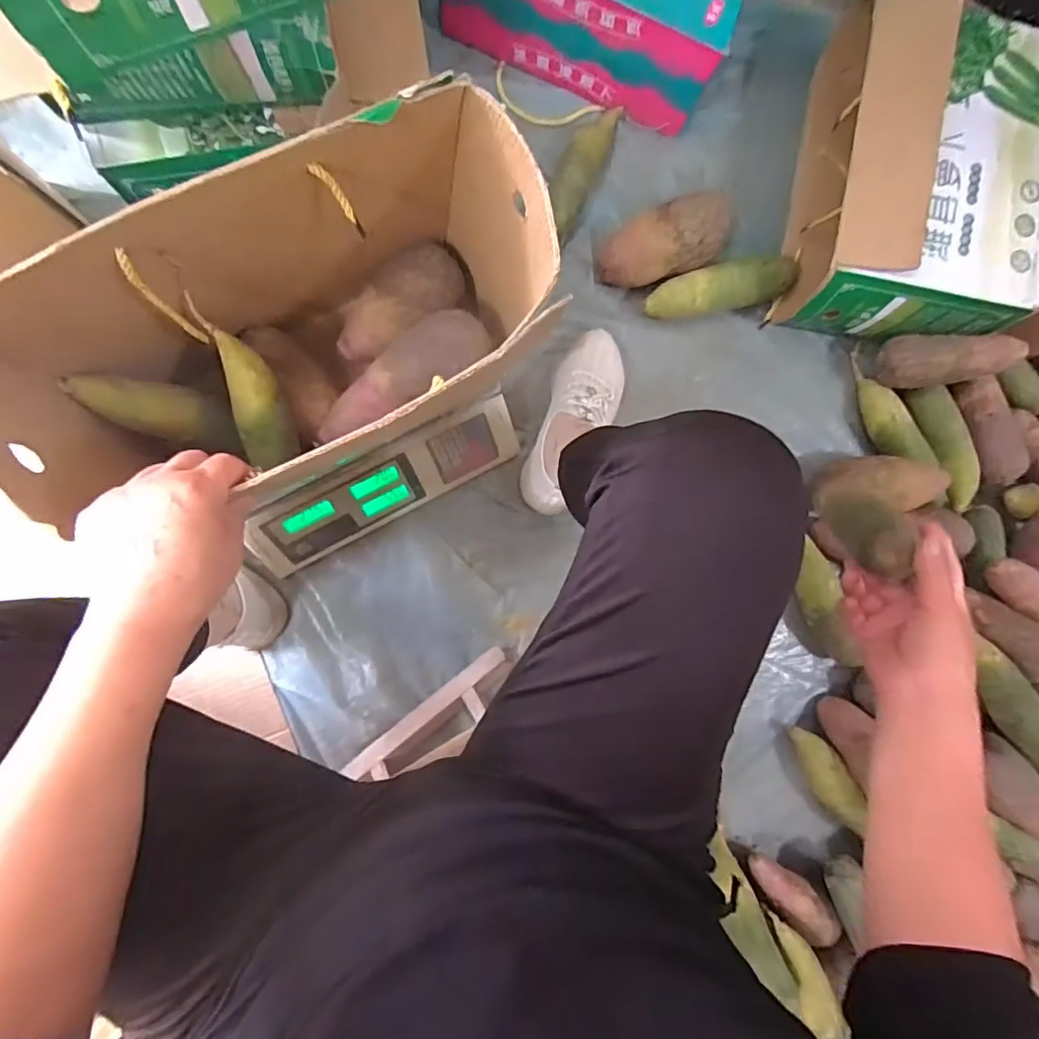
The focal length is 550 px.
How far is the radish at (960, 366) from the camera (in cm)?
71.4
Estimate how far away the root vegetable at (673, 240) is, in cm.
69.8
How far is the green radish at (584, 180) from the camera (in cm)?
69.9
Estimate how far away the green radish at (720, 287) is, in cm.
72.5
